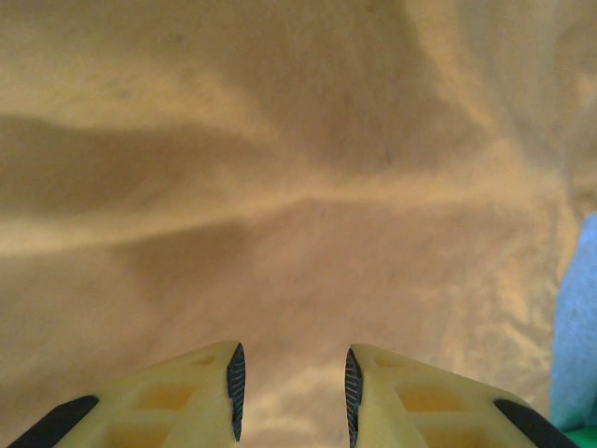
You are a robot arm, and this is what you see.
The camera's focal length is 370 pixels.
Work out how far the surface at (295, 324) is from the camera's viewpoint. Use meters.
0.147 meters.
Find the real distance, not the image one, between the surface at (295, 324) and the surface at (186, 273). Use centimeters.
5.3 centimeters
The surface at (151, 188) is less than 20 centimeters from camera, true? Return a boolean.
true
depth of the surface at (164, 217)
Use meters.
Around 0.103 meters.
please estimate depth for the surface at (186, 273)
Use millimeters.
Approximately 114 millimeters.
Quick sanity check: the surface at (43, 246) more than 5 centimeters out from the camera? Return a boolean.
true
